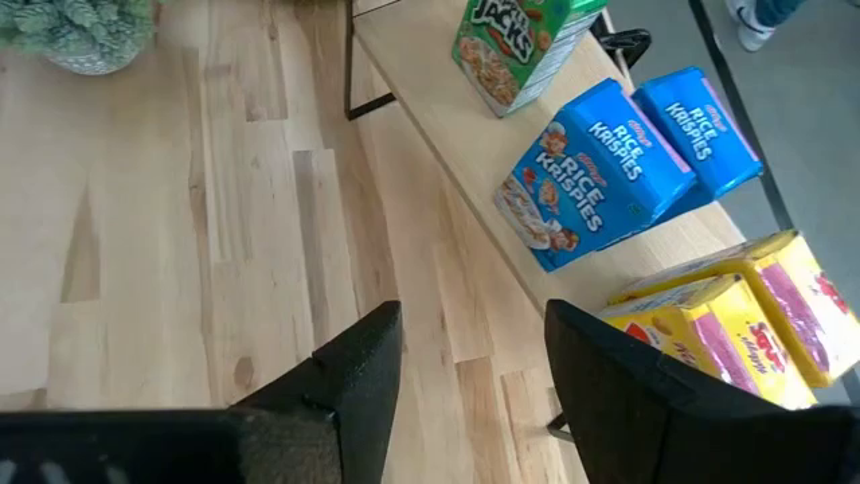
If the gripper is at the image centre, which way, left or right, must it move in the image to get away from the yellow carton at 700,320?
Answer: left
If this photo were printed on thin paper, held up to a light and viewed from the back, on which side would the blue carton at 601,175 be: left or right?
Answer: left
